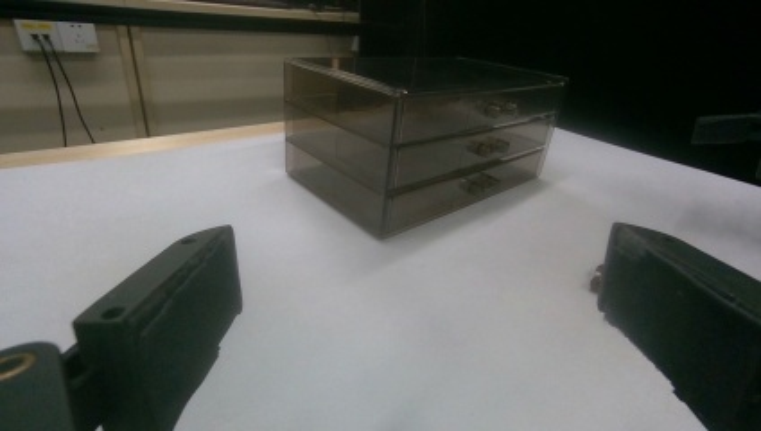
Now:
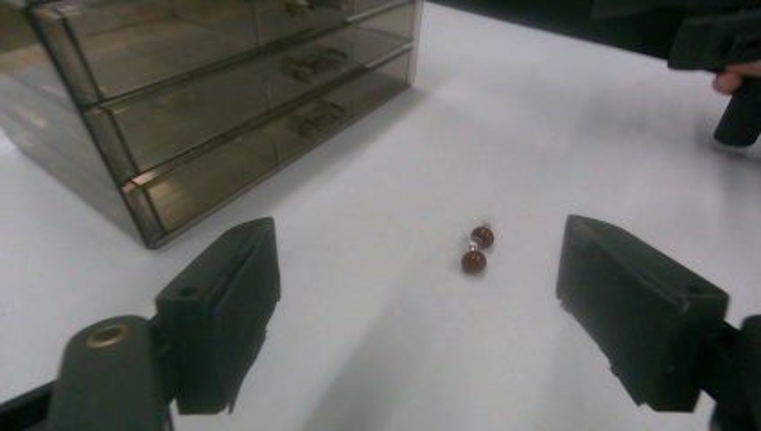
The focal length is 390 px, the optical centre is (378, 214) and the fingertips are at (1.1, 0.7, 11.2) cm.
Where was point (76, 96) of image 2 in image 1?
[393, 137]
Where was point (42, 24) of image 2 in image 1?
[398, 98]
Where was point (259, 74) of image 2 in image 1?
[455, 147]
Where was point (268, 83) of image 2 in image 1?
[458, 154]
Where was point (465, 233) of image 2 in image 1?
[591, 268]
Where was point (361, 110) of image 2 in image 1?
[504, 185]
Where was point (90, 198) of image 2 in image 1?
[343, 205]
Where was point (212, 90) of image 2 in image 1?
[434, 151]
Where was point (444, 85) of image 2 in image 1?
[563, 179]
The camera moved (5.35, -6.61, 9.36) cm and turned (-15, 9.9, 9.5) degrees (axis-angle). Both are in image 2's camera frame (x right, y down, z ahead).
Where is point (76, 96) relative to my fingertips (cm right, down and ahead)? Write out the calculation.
Match in image 1: (393, 137)
Lens distortion: small
With the camera's turn undone = (393, 137) rotated by (15, -9.9, -9.5) degrees = (300, 25)
Parallax in x = 300 − 76 = 224 px
Pixels from centre = 300 − 378 = -78 px
Depth = (focal length × move right − pixels from centre × move ahead) / parallax = (390 × 5.35 − (-78) × 9.36) / 224 = (2086.5 − (-730.08)) / 224 = 2816.58 / 224 = 12.6 cm
Right of the camera ≈ -9.9 cm
Down from the camera ≈ -3.9 cm
From the fingertips = (right, down, depth) − fingertips = (-9.9, -3.9, 12.6) − (1.1, 0.7, 11.2) = (-11.0, -4.6, 1.4) cm
Between the fingers? no
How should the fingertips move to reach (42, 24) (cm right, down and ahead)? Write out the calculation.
Match in image 1: (398, 98)
Lens distortion: small
With the camera's turn undone = (398, 98) rotated by (15, -9.9, -9.5) degrees = (297, -24)
Parallax in x = 297 − 42 = 255 px
Pixels from centre = 297 − 378 = -81 px
Depth = (focal length × move right − pixels from centre × move ahead) / parallax = (390 × 5.35 − (-81) × 9.36) / 255 = (2086.5 − (-758.16)) / 255 = 2844.66 / 255 = 11.2 cm
Right of the camera ≈ -9.8 cm
Down from the camera ≈ -5.5 cm
From the fingertips = (right, down, depth) − fingertips = (-9.8, -5.5, 11.2) − (1.1, 0.7, 11.2) = (-10.9, -6.2, 0.0) cm
Between the fingers? no
